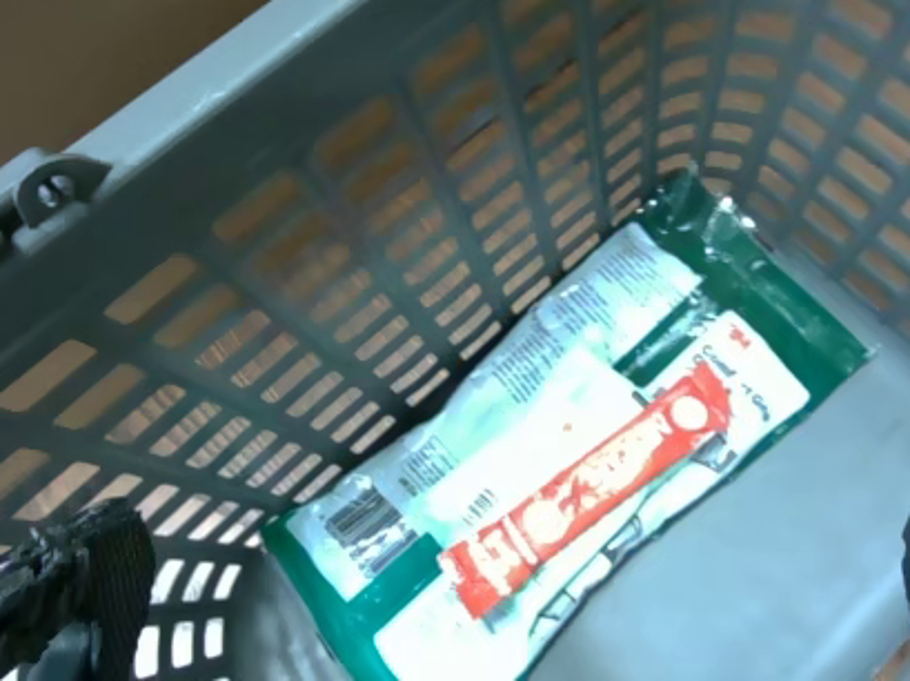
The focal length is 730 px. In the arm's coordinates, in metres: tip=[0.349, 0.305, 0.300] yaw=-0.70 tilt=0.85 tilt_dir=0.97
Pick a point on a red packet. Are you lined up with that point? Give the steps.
Red packet: pixel (495, 559)
Where the gripper would land if lowered vertically: (584, 568)
Error right in the image ≈ -0.039 m
Error up in the image ≈ 0.003 m
Image right, in the arm's axes = (cos(yaw), sin(yaw)) = (cos(-0.70), sin(-0.70)) = (0.765, -0.644)
Image up, in the arm's axes = (-sin(yaw), cos(yaw)) = (0.644, 0.765)
Move = error right · image right + error up · image up = -0.039 · (0.765, -0.644) + 0.003 · (0.644, 0.765) = (-0.028, 0.027) m
Goal = tip + move = (0.349, 0.305) + (-0.028, 0.027) = (0.321, 0.332) m
Distance to move = √((-0.028)² + 0.027²) = 0.039 m
Lined up (within 0.02 m)? 0.039 ≥ 0.02, so no
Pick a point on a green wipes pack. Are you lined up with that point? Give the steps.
Green wipes pack: pixel (677, 299)
Where the gripper would land if lowered vertically: (584, 568)
Error right in the image ≈ 0.050 m
Error up in the image ≈ 0.131 m
Image right, in the arm's axes = (cos(yaw), sin(yaw)) = (cos(-0.70), sin(-0.70)) = (0.765, -0.644)
Image up, in the arm's axes = (-sin(yaw), cos(yaw)) = (0.644, 0.765)
Move = error right · image right + error up · image up = 0.050 · (0.765, -0.644) + 0.131 · (0.644, 0.765) = (0.123, 0.068) m
Goal = tip + move = (0.349, 0.305) + (0.123, 0.068) = (0.472, 0.373) m
Distance to move = √(0.123² + 0.068²) = 0.141 m
Lined up (within 0.02 m)? 0.141 ≥ 0.02, so no
